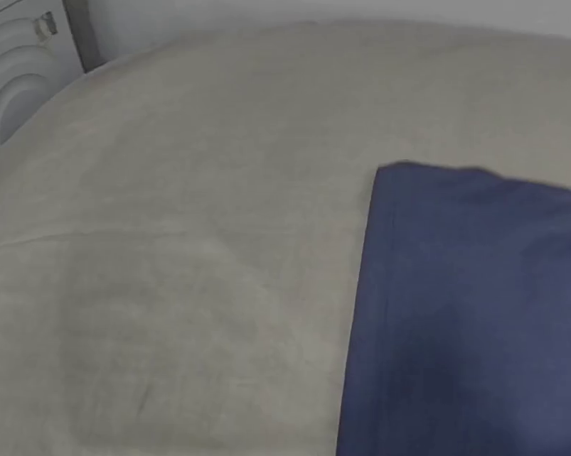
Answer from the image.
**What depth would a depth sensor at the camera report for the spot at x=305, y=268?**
about 27.3 centimetres

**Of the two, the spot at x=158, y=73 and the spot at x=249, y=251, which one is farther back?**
the spot at x=158, y=73

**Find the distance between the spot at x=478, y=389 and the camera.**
about 17.6 centimetres

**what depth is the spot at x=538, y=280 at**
about 21.6 centimetres

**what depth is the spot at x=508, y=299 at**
about 21.1 centimetres

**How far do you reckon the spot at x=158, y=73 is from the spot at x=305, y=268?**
about 66.0 centimetres

